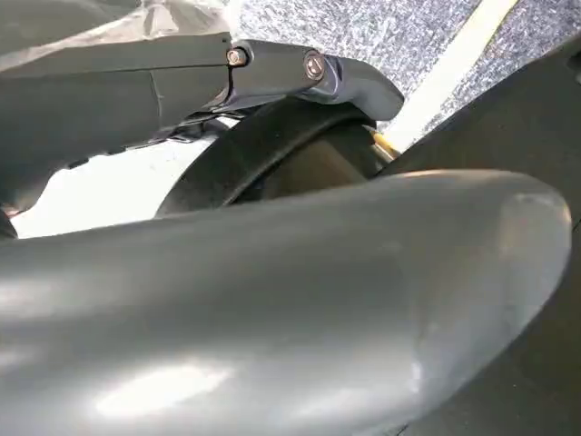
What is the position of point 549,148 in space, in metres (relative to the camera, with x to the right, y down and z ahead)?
(0.084, -0.023, 0.127)

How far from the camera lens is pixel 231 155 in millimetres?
116

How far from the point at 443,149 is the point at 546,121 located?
42 millimetres

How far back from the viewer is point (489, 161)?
123mm

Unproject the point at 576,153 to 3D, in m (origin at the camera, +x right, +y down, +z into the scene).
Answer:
(0.093, -0.021, 0.128)

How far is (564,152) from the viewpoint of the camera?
12.7cm

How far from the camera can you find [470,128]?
0.416 ft

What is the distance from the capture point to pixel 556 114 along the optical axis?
0.135m

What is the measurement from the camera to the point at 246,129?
0.389 ft

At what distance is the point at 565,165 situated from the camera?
0.125 meters

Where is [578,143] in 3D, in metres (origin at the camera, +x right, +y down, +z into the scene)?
(0.095, -0.025, 0.130)

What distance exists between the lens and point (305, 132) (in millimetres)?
119

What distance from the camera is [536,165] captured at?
124 mm
